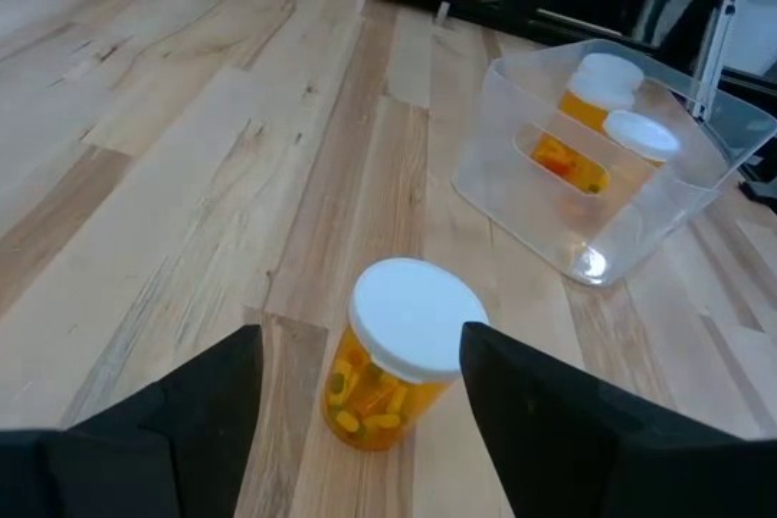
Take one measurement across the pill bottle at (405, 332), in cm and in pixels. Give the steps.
Real size ≈ 7.7 cm
Endpoints: (348, 441), (439, 268)
Size in the image = √((439 - 348)² + (441 - 268)²) = 195 px
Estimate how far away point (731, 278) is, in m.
0.328
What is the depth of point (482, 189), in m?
0.311
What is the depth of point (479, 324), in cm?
10.4
